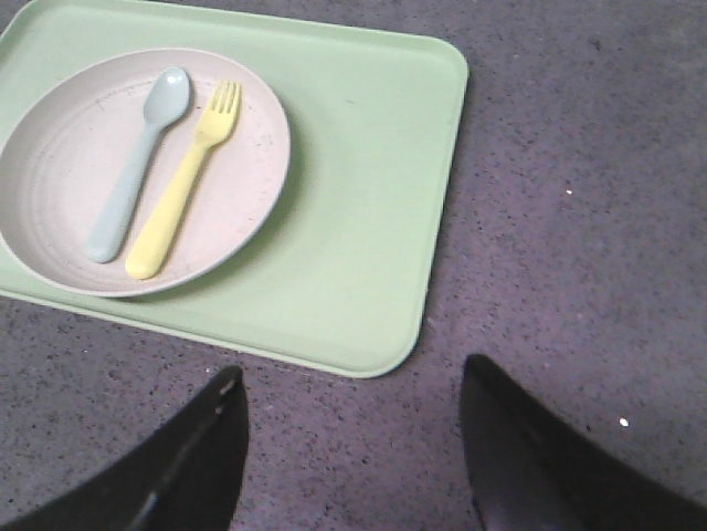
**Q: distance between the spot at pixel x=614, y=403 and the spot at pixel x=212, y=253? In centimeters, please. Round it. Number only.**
25

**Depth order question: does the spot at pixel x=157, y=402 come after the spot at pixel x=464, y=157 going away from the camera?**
No

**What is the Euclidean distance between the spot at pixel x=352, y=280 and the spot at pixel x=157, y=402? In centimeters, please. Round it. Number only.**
13

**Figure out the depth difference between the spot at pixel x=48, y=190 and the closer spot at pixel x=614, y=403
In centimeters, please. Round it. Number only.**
8

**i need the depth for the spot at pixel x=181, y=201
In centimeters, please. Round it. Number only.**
36

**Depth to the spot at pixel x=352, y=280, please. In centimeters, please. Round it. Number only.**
34

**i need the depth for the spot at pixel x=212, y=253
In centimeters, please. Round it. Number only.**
35

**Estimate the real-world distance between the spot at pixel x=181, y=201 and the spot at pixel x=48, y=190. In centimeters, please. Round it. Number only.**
10

